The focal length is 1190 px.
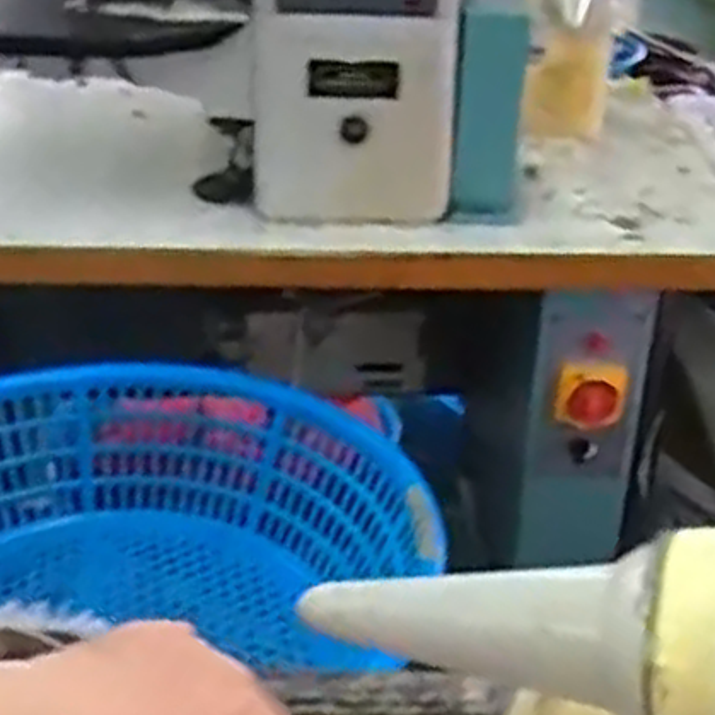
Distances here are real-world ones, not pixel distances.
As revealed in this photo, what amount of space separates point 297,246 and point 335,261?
47 mm

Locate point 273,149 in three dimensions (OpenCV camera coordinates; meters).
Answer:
(-0.082, -0.205, 1.165)

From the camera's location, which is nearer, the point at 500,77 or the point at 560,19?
the point at 500,77

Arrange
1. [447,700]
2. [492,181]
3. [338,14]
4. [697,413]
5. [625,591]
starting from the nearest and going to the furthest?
[625,591]
[447,700]
[338,14]
[492,181]
[697,413]

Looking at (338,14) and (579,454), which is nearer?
(338,14)

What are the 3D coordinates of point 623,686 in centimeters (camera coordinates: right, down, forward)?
(8.2, 10.2, 36.5)

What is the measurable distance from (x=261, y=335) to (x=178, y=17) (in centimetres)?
44.1

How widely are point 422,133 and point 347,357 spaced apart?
1.259 ft

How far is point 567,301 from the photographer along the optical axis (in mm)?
1192

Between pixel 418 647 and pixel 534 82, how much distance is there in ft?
3.44

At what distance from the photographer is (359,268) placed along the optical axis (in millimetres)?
1163

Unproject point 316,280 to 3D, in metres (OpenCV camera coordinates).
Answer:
(-0.041, -0.077, 1.180)

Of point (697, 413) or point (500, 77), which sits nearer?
point (500, 77)

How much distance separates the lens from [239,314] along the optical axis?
1445 millimetres

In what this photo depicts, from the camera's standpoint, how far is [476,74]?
3.704 ft

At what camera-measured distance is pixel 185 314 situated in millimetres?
1435

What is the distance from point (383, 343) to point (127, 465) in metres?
0.43

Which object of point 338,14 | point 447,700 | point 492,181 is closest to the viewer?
point 447,700

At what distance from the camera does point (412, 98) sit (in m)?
1.13

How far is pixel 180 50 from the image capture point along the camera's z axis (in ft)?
3.73

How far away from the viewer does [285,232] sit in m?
1.13

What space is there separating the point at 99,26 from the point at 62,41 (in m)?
0.04

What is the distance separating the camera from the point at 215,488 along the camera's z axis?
1.16 metres
